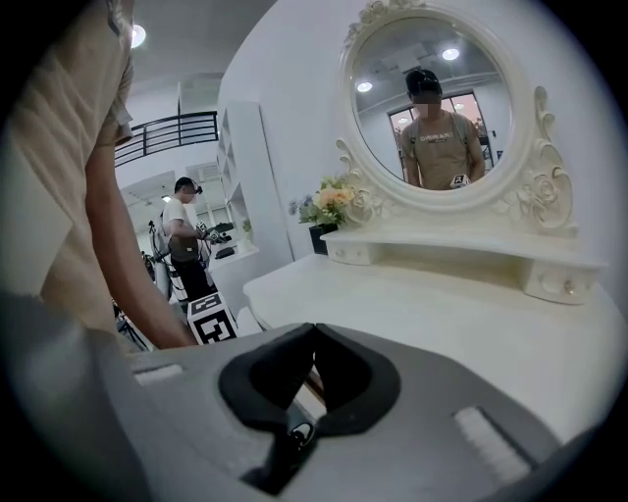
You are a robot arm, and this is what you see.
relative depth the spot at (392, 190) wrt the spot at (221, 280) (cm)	-50.9
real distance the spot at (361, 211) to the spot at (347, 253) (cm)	16.4
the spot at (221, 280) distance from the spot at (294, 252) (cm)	58.3
